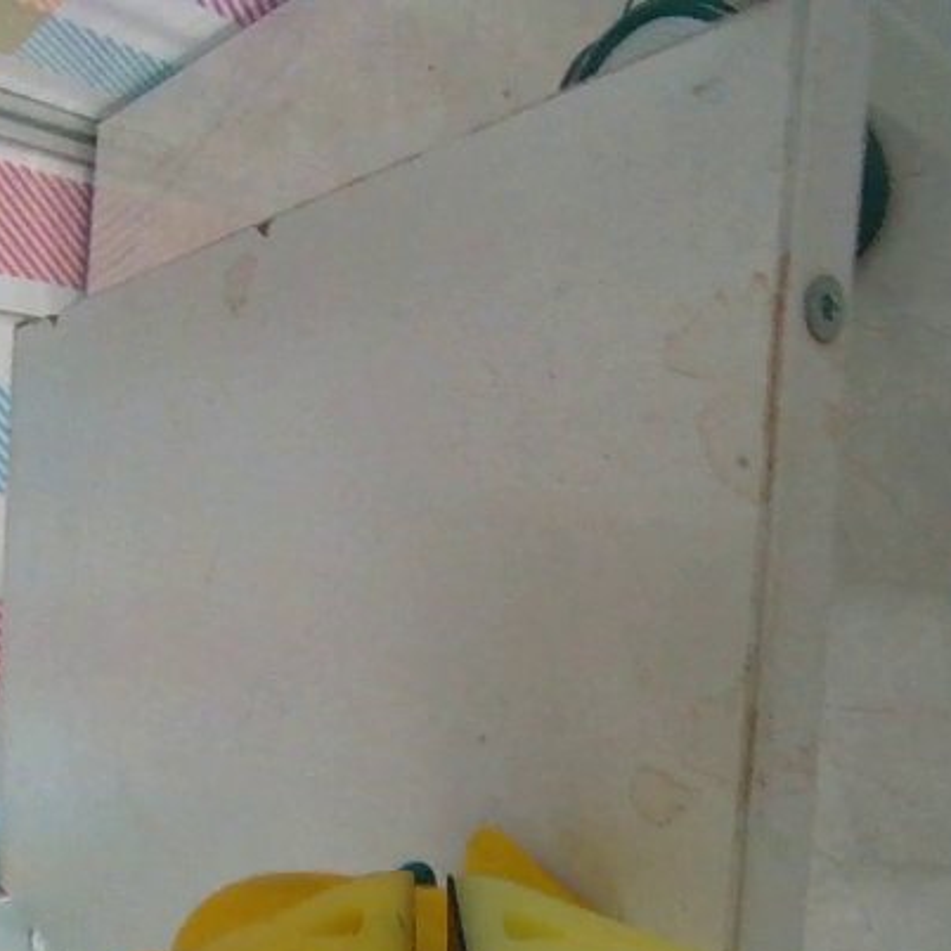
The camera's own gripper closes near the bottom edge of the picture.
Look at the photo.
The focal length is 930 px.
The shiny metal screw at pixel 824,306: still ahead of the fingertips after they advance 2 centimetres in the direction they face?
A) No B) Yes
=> B
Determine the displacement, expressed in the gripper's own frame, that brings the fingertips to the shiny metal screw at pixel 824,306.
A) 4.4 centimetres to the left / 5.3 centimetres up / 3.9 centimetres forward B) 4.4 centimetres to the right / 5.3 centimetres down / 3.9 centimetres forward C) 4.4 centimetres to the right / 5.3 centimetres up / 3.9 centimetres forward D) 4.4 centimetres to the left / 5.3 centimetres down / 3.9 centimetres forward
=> C
